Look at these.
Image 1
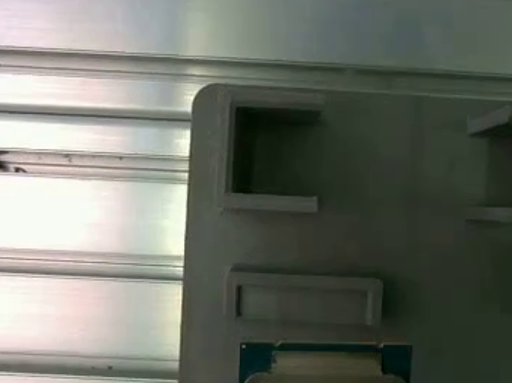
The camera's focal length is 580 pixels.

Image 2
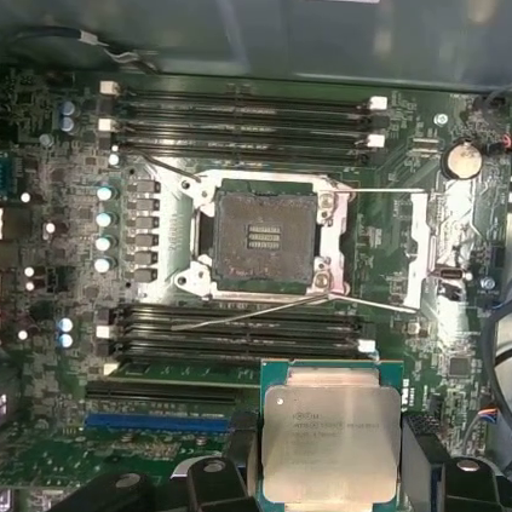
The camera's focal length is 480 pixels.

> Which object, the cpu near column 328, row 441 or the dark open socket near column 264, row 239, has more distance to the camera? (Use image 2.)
The dark open socket, it's more distant.
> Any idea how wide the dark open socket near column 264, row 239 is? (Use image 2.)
Just about 2.3 in.
